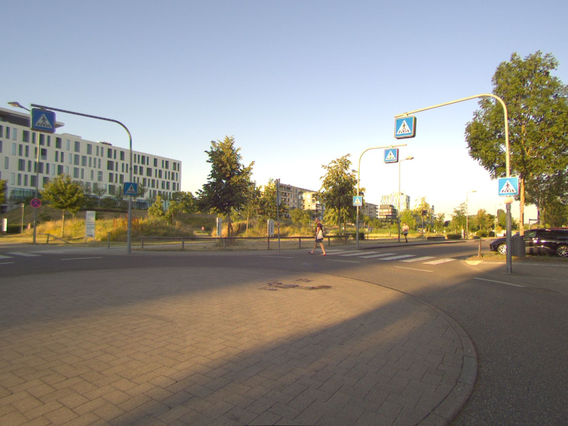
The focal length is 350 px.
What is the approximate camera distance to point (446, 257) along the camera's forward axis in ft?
53.3

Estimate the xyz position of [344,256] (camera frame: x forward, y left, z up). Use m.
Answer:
(14.80, -2.55, -1.77)

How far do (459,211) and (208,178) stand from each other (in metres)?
69.8

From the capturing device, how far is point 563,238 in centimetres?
1911

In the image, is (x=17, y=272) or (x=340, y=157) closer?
(x=17, y=272)

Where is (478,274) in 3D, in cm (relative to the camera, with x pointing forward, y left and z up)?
(1056, -584, -178)

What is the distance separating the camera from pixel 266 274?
9.25 metres

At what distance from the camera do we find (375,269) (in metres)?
10.8

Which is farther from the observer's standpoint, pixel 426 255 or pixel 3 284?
pixel 426 255

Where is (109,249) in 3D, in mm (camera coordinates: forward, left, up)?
(17246, 8684, -1715)

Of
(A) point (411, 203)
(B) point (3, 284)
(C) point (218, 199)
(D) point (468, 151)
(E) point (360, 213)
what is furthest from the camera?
(A) point (411, 203)

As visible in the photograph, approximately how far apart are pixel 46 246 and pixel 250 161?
39.4 ft

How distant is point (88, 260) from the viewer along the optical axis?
12353mm

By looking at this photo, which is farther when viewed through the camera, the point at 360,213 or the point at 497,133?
the point at 360,213

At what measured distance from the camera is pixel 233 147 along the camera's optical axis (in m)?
22.4

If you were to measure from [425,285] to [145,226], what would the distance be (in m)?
27.0

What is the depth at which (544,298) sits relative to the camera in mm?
7133

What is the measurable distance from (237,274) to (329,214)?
29.3 m

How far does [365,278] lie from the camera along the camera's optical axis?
8763 millimetres

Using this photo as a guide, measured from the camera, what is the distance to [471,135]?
16704 mm

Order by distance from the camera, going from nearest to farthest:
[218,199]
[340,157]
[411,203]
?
1. [218,199]
2. [340,157]
3. [411,203]

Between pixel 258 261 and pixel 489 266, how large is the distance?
8253 mm

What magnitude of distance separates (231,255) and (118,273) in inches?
220
